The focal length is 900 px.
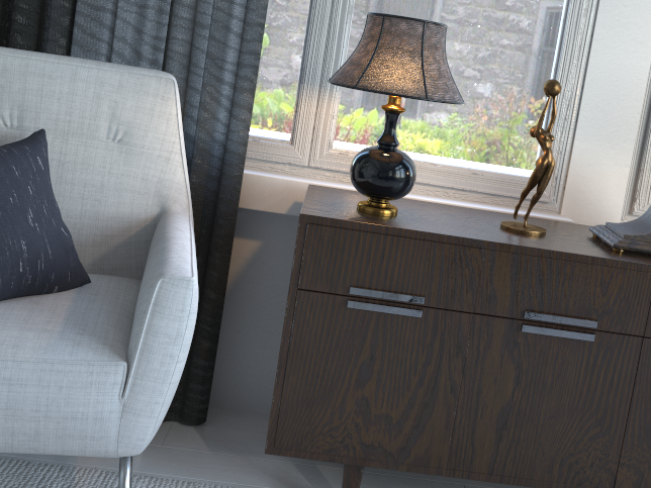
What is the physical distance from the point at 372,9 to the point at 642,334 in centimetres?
98

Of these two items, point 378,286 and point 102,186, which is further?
point 102,186

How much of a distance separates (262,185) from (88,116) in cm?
44

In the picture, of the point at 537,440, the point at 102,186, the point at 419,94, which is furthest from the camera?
the point at 102,186

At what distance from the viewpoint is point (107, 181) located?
1.90 m

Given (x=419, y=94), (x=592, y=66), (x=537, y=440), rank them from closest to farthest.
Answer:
(x=419, y=94) < (x=537, y=440) < (x=592, y=66)

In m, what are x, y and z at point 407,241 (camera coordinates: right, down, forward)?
(0.16, 0.00, 1.70)

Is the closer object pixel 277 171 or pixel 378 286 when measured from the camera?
pixel 378 286

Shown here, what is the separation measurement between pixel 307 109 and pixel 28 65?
63cm

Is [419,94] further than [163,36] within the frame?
No

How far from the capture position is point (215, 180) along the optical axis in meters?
2.08

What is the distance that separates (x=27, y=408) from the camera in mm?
1464

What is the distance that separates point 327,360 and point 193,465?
17.8 inches

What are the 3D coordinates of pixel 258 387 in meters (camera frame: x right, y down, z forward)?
(-0.17, 0.36, 2.30)

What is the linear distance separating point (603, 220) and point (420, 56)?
779 millimetres

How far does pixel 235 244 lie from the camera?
2.22 metres

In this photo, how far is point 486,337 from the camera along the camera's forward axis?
1744 millimetres

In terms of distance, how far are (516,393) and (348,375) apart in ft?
1.09

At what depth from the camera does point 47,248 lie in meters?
1.68

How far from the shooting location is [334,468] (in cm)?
207

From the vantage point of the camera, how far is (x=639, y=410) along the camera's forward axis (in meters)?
1.77

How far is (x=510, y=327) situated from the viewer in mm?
1739

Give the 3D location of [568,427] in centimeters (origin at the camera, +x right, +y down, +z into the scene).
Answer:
(48, 36, 178)
